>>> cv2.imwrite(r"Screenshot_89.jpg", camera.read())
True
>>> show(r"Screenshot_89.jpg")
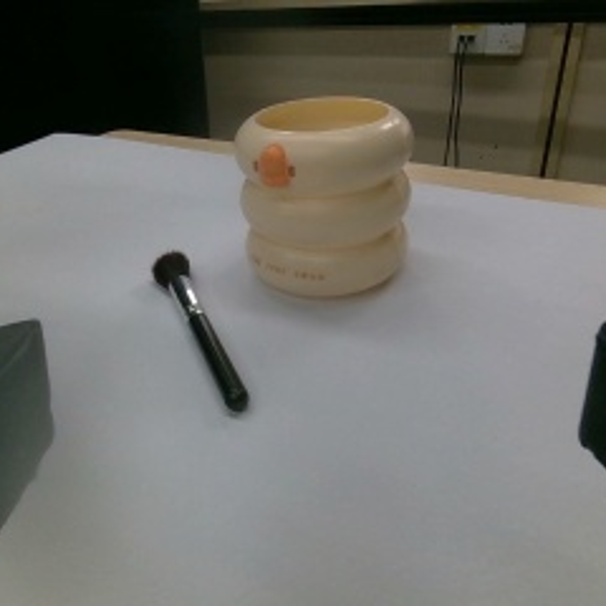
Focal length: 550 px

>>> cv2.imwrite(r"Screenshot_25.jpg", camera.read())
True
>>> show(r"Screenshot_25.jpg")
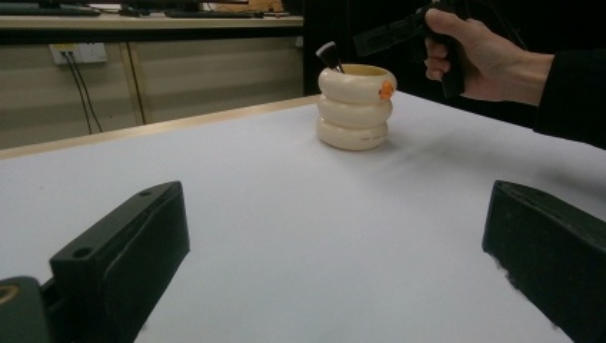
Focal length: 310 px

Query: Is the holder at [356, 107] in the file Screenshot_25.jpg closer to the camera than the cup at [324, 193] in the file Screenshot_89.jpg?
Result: No
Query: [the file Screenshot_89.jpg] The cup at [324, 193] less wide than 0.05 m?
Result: No
